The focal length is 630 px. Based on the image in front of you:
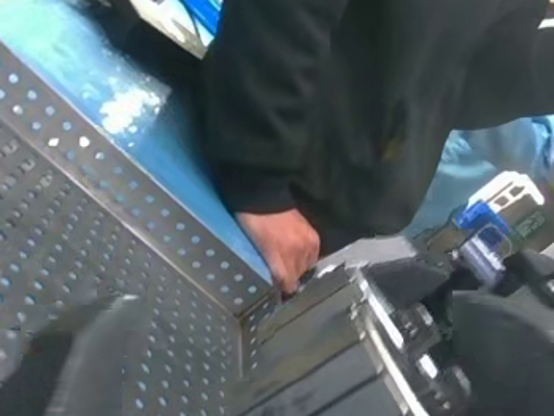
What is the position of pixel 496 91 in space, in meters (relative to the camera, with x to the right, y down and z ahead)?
(0.255, -0.135, 0.766)

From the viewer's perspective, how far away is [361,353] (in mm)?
94

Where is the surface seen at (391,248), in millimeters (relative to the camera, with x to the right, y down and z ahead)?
(29, 11, 161)

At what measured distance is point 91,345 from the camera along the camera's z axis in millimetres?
82

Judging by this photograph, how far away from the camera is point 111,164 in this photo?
42.9 cm

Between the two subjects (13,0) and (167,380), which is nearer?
(167,380)

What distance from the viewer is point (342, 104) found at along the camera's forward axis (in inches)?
27.11

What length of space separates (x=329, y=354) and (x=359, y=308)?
14 mm

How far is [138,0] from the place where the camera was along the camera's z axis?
79.4 centimetres

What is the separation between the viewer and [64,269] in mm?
332

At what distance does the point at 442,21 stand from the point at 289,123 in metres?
0.191

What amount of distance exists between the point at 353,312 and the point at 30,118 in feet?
1.198

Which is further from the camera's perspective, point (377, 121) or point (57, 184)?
point (377, 121)

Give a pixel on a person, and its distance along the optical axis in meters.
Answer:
[383,34], 0.663 meters

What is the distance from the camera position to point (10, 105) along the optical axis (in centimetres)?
41.0

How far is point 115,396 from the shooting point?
9.2 cm

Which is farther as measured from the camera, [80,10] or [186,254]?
[80,10]

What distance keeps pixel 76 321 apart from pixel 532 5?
756 millimetres
